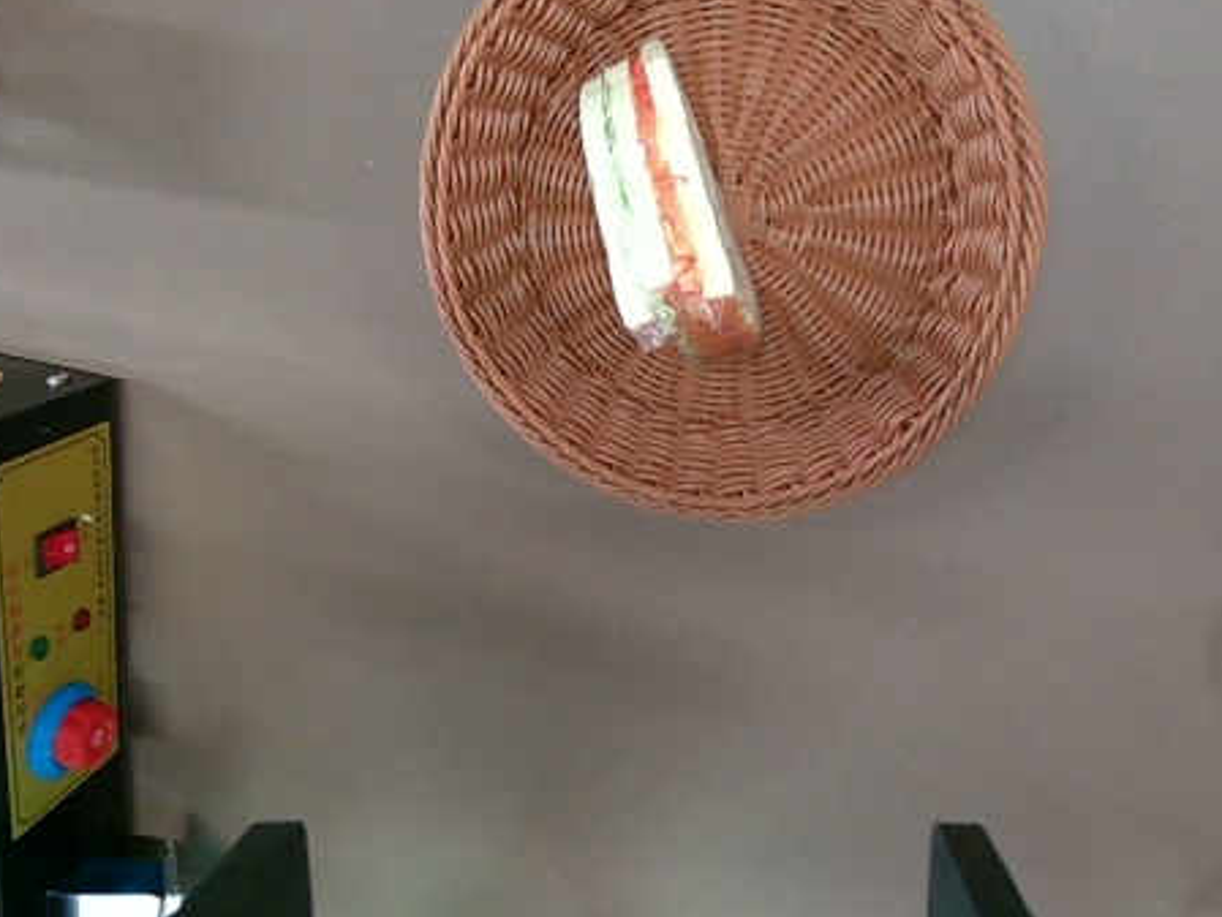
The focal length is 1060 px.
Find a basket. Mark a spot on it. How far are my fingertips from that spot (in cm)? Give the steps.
Where the fingertips would meet: pixel (628, 839), depth ≈ 16.3 cm
Basket: pixel (904, 191), depth ≈ 51.6 cm
Ahead = object depth - fingertip depth = 51.6 - 16.3 = 35.3 cm
Right of the fingertips ≈ 10.9 cm
Down from the fingertips ≈ -20.4 cm
Straight-line distance = √(ahead² + right² + down²) = √(35.3² + 10.9² + (-20.4)²) = 42.2 cm
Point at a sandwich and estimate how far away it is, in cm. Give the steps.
Pixel: (668, 213)
Edge pixels: (598, 227), (717, 188)
Span in pixels = √((717 - 598)² + (227 - 188)²) = 125 px
Real span ≈ 5.4 cm
Distance from the camera = focal length × real span / span in pixels = 1060 × 5.4 / 125 = 45.8 cm
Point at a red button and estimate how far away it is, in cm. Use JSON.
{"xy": [88, 736], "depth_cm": 62.5}
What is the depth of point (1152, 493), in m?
0.565
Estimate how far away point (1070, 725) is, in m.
0.617
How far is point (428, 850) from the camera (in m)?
0.705
